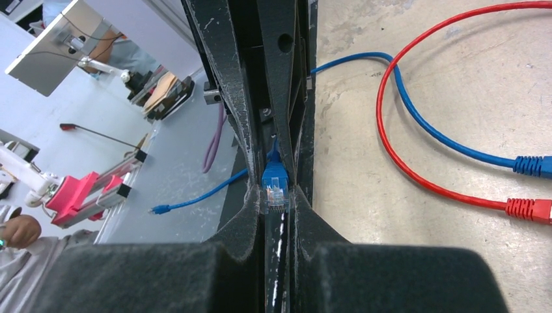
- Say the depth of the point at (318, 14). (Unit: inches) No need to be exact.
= 22
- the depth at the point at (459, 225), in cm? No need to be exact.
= 20
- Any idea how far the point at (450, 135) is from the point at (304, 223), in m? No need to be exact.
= 0.20
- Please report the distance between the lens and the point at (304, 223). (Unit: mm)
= 103
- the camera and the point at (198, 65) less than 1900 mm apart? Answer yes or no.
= yes
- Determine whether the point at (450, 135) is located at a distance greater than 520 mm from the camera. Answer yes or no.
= no
